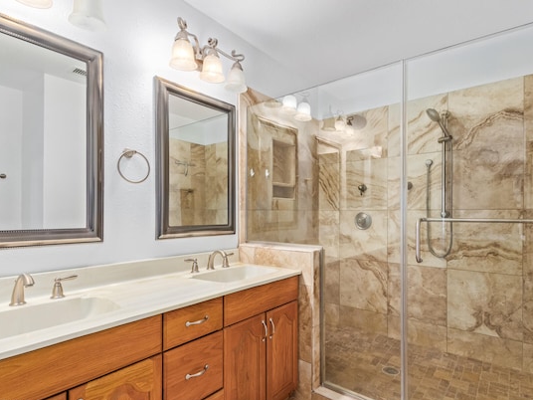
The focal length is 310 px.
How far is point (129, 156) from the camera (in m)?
1.652
